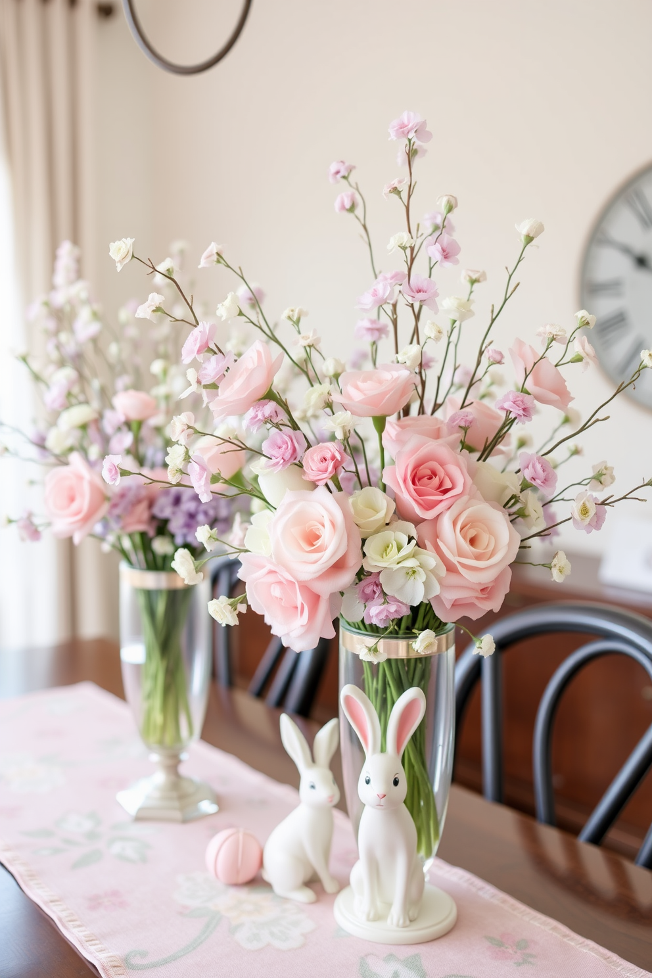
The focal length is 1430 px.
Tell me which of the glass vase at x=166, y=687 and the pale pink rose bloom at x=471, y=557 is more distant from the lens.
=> The glass vase
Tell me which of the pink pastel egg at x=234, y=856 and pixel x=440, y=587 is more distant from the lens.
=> The pink pastel egg at x=234, y=856
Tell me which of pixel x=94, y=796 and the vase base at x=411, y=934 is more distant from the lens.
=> Pixel x=94, y=796
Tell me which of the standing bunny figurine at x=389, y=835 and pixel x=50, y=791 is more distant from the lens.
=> Pixel x=50, y=791
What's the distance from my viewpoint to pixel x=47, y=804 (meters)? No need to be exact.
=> Around 1.23 m
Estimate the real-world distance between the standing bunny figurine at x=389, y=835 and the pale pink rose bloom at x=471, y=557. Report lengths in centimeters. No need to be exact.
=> Around 21 cm
